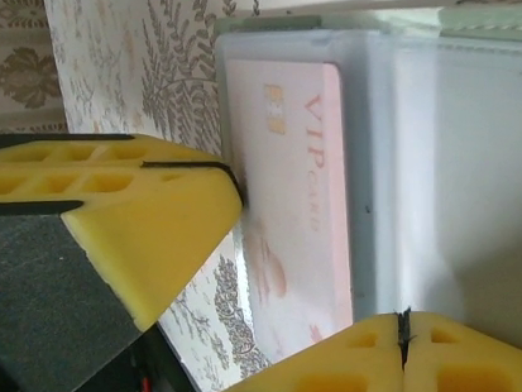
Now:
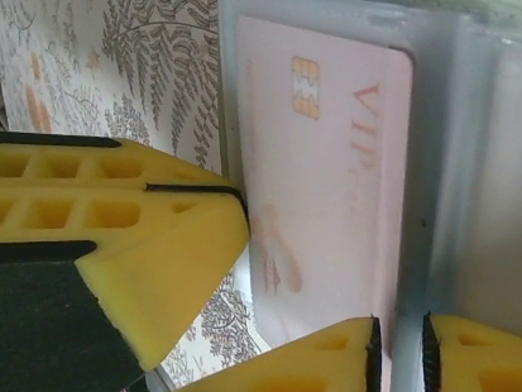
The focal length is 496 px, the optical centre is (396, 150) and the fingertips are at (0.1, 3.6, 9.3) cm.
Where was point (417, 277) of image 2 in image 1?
[365, 262]
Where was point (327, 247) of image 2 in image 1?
[301, 251]
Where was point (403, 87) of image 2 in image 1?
[335, 93]
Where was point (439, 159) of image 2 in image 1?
[368, 153]
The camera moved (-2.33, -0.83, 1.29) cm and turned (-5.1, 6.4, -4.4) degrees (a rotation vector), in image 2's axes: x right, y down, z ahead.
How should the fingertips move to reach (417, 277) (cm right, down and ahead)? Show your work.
In image 1: (365, 262)
Lens distortion: small
Corrected for the turn = (365, 262) rotated by (5.1, -6.4, 4.4) degrees = (303, 213)
Parallax in x = 303 - 417 = -114 px
Pixels from centre = 303 - 396 = -93 px
Depth = (focal length * move right - pixels from centre * move ahead) / parallax = (496 * (-2.33) - (-93) * 1.29) / (-114) = (-1155.68 - (-119.97)) / (-114) = -1035.71 / (-114) = 9.1 cm
Right of the camera = (x - centre x) * depth / focal length = (417 - 396) * 9.1 / 496 = 0.4 cm
Down from the camera = (y - centre y) * depth / focal length = (277 - 150) * 9.1 / 496 = 2.3 cm
From the fingertips = (right, down, depth) - fingertips = (0.4, 2.3, 9.1) - (0.1, 3.6, 9.3) = (0.3, -1.3, -0.2) cm
Between the fingers? maybe
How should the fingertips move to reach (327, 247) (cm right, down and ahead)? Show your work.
In image 1: (301, 251)
Lens distortion: small
Corrected for the turn = (301, 251) rotated by (5.1, -6.4, 4.4) degrees = (238, 198)
Parallax in x = 238 - 327 = -89 px
Pixels from centre = 238 - 396 = -158 px
Depth = (focal length * move right - pixels from centre * move ahead) / parallax = (496 * (-2.33) - (-158) * 1.29) / (-89) = (-1155.68 - (-203.82)) / (-89) = -951.86 / (-89) = 10.7 cm
Right of the camera = (x - centre x) * depth / focal length = (327 - 396) * 10.7 / 496 = -1.5 cm
Down from the camera = (y - centre y) * depth / focal length = (247 - 150) * 10.7 / 496 = 2.1 cm
From the fingertips = (right, down, depth) - fingertips = (-1.5, 2.1, 10.7) - (0.1, 3.6, 9.3) = (-1.6, -1.5, 1.4) cm
Between the fingers? no
